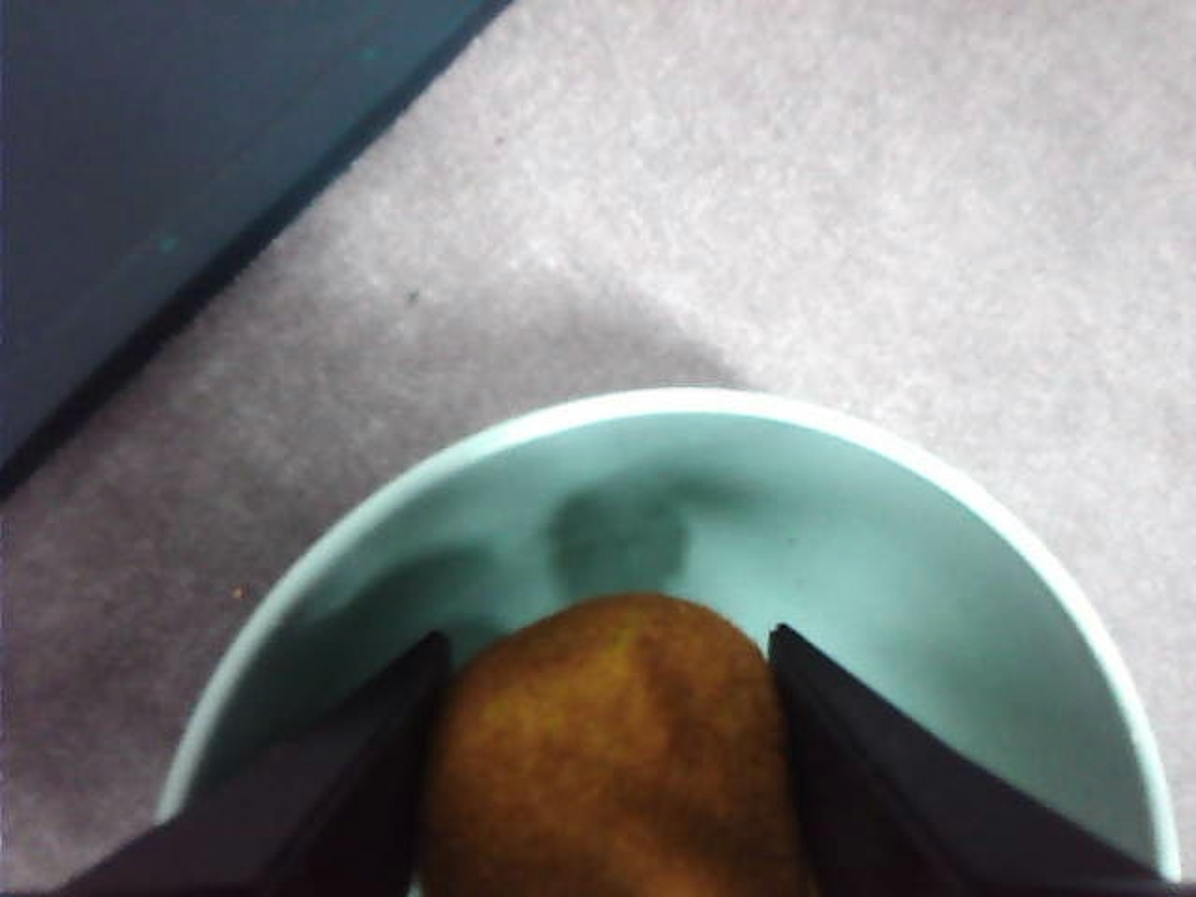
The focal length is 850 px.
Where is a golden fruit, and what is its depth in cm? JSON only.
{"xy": [608, 767], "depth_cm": 9.2}
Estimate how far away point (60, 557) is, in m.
0.143
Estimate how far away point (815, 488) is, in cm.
12.3
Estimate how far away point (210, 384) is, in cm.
15.0
